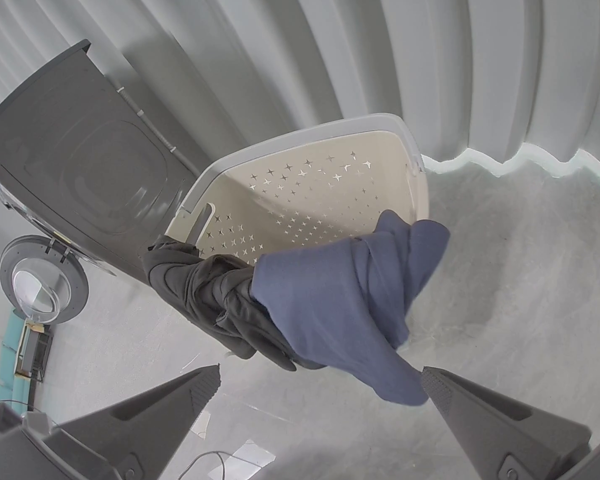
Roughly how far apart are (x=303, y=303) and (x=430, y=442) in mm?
416

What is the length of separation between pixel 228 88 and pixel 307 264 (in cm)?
68.5

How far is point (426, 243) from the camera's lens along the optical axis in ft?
0.445

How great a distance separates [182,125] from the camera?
71.4cm

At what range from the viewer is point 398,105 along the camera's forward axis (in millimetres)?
546

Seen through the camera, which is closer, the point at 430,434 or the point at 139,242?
the point at 430,434

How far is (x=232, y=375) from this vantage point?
0.517 meters

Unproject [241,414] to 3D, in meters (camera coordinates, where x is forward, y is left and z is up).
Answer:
(0.442, 0.158, -0.438)

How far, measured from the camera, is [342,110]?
620 mm

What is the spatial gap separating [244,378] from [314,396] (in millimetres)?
203

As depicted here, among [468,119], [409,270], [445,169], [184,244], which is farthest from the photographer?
[445,169]

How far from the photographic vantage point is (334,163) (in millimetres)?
358

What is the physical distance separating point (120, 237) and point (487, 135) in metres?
1.071

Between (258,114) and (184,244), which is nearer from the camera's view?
(184,244)

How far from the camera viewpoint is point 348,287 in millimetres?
136

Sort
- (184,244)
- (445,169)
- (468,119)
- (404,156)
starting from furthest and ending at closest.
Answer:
(445,169) > (468,119) > (184,244) > (404,156)

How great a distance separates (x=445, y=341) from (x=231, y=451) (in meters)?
0.583

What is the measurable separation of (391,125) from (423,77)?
358 millimetres

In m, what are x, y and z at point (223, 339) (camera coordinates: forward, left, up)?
(0.342, 0.133, -0.168)

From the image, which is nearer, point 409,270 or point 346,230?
point 409,270

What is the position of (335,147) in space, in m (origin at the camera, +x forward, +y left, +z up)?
(0.333, -0.055, 0.149)

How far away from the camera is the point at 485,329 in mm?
330

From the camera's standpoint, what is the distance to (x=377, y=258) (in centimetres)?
13.5
